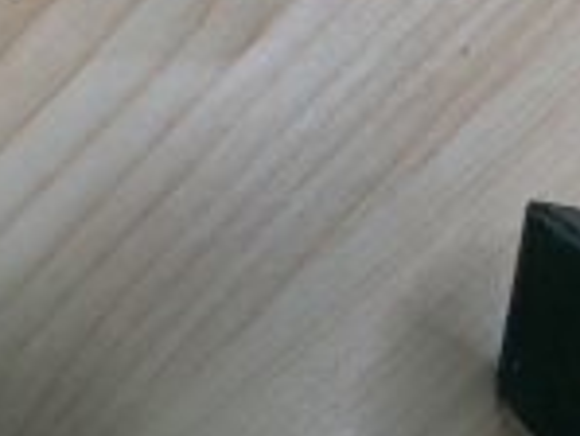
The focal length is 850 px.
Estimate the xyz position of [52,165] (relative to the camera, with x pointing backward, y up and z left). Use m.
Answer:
(-0.114, 0.007, 0.033)

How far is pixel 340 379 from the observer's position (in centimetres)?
10.5

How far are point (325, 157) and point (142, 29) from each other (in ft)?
0.11

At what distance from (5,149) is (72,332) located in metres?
0.03

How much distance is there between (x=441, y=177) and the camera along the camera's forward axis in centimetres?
12.2

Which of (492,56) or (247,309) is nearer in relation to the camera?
(247,309)

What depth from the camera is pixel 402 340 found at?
109 millimetres

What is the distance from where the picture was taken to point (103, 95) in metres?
0.12

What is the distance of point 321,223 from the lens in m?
0.12

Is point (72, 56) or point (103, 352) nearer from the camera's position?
point (103, 352)

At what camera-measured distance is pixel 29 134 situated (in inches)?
4.56

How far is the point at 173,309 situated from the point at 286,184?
2.4cm

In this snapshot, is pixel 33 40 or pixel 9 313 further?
pixel 33 40

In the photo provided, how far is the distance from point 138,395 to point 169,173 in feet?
0.10

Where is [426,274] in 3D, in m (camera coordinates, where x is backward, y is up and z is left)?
(-0.114, -0.008, -0.017)

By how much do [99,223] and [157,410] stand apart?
0.088 feet

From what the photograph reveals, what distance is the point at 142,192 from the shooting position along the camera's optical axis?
0.374ft

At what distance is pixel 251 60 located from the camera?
0.418 feet

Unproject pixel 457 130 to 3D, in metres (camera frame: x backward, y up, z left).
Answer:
(-0.126, 0.012, -0.023)

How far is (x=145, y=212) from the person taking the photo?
112mm
